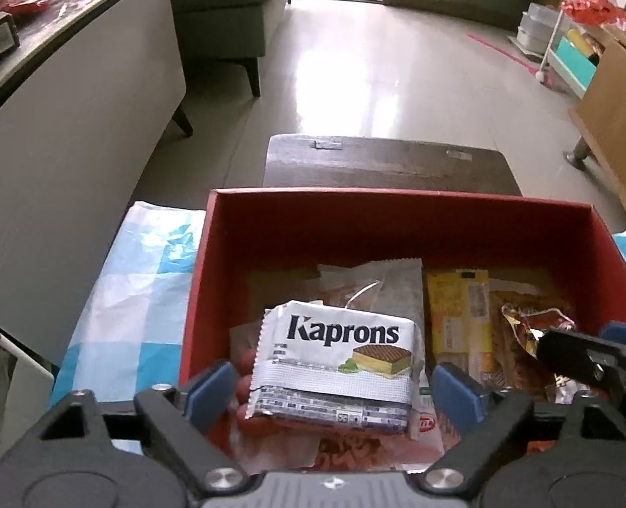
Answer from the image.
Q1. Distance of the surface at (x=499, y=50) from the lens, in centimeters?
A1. roughly 117.7 cm

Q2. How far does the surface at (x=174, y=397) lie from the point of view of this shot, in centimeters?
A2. roughly 9.5 cm

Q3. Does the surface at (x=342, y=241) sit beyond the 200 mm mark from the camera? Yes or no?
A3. yes

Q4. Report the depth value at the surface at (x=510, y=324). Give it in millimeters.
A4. roughly 209 mm

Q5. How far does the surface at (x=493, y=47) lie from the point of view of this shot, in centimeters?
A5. roughly 119.5 cm

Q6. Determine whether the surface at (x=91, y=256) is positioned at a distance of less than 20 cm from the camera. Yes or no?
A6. no

